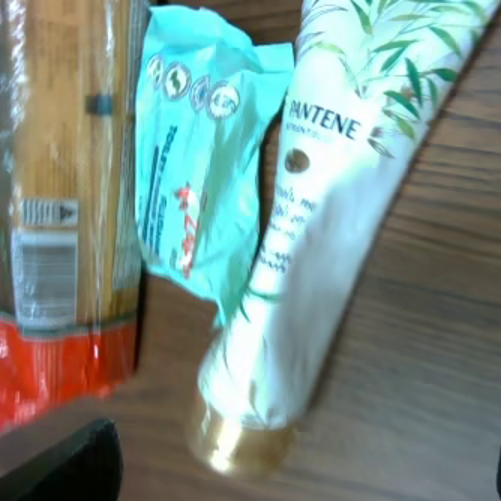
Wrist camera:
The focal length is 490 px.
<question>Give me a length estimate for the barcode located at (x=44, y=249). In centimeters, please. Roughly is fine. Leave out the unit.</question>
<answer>4</answer>
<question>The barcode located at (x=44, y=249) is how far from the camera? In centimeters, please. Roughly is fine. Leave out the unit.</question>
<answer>21</answer>
